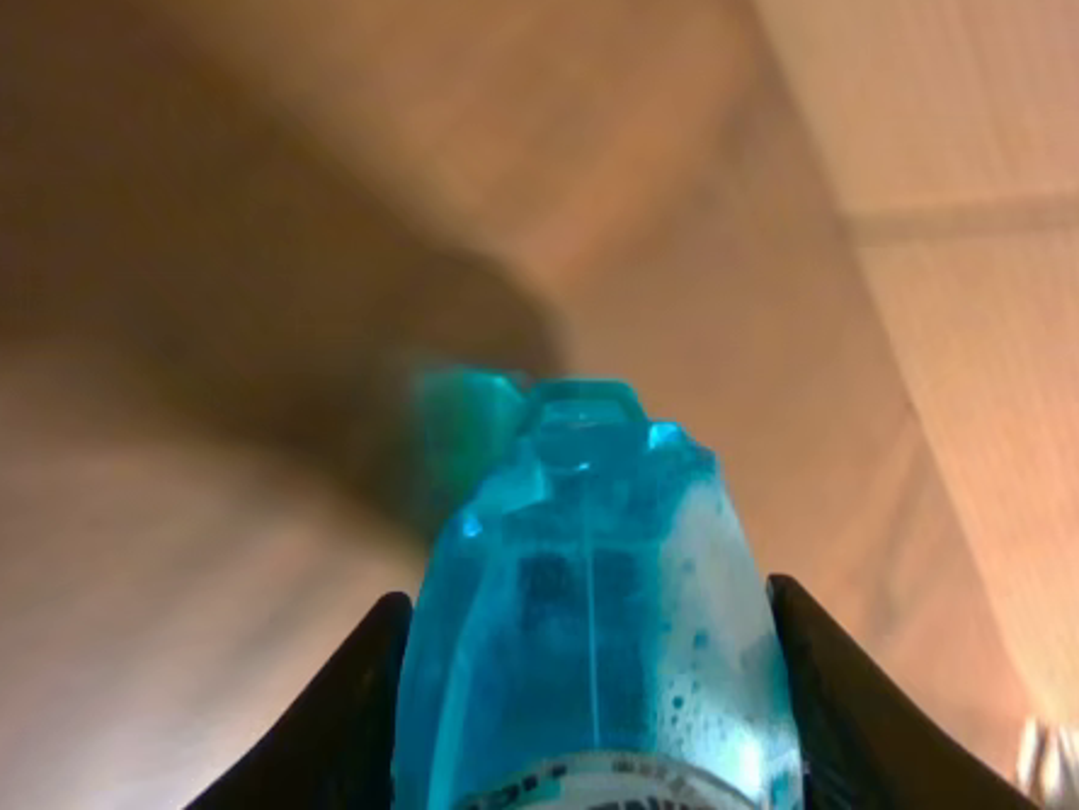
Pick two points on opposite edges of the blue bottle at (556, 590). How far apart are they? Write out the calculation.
Physical size ≈ 3.5 cm
Opposite edges: (423, 590), (762, 590)
Size in pixels = 762 - 423 = 339 px
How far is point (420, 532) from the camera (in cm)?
18.4
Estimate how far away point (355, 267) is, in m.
0.171
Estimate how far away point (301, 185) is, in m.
0.162
